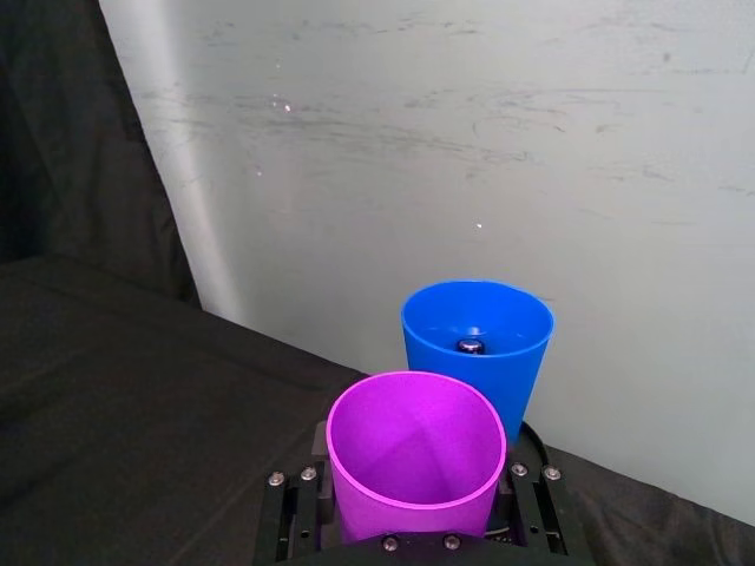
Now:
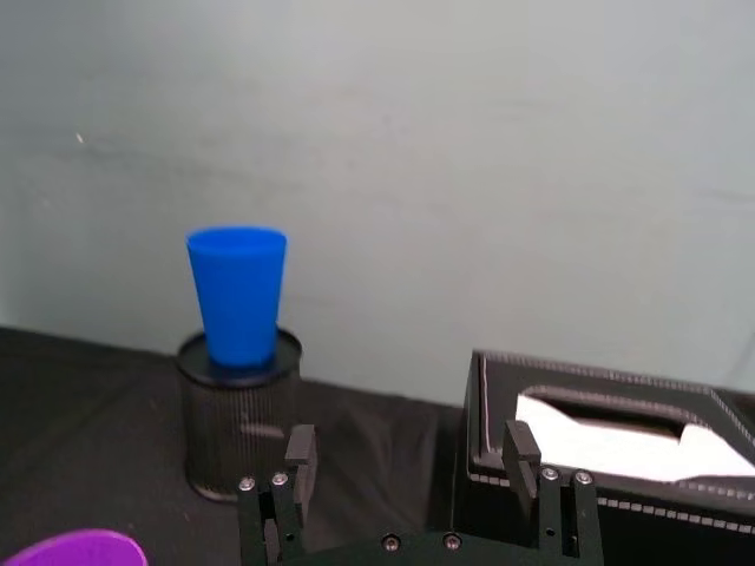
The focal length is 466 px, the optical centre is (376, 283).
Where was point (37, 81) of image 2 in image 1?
[250, 51]
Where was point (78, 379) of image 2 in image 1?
[277, 399]
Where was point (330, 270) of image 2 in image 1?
[556, 261]
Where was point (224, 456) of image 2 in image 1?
out of view
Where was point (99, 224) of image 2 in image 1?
[305, 196]
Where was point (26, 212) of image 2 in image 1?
[244, 183]
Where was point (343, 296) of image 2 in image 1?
[570, 293]
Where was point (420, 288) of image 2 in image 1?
[685, 294]
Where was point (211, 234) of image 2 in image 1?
[431, 297]
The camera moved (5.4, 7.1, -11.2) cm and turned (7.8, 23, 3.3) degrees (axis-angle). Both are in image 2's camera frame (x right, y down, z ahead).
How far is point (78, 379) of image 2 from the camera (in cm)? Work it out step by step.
Same point in image 1: (277, 399)
Lens distortion: small
With the camera's turn undone = (277, 399) rotated by (-7.8, -23, -3.3) degrees = (49, 514)
Disparity in y = 514 - 379 = 135 px
Pixels from centre = 514 - 283 = 231 px
Depth = (focal length * move down - pixels from centre * move ahead) / disparity = (466 * 7.1 - 231 * (-11.2)) / 135 = (3308.6 - (-2587.2)) / 135 = 5895.8 / 135 = 43.7 cm
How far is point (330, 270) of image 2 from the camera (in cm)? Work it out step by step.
Same point in image 1: (556, 261)
Lens distortion: small
With the camera's turn undone = (556, 261) rotated by (-7.8, -23, -3.3) degrees = (361, 320)
Disparity in y = 320 - 270 = 50 px
Pixels from centre = 320 - 283 = 37 px
Depth = (focal length * move down - pixels from centre * move ahead) / disparity = (466 * 7.1 - 37 * (-11.2)) / 50 = (3308.6 - (-414.4)) / 50 = 3723 / 50 = 74.5 cm
